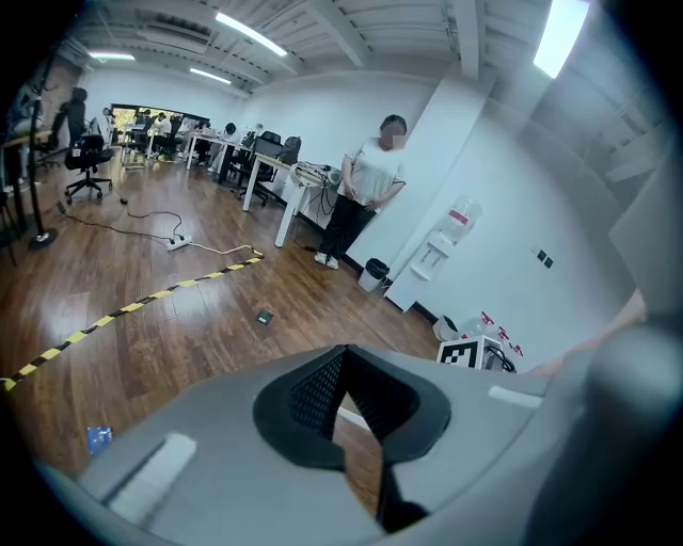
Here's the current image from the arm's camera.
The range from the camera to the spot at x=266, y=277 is 1125 mm.
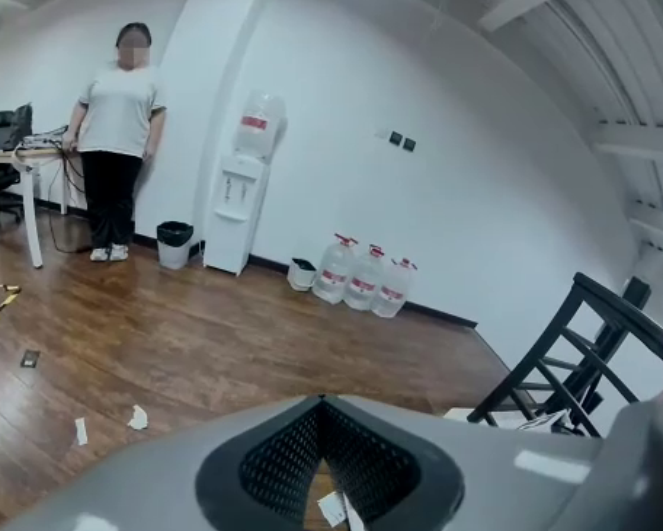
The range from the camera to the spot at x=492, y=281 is 2097 mm.
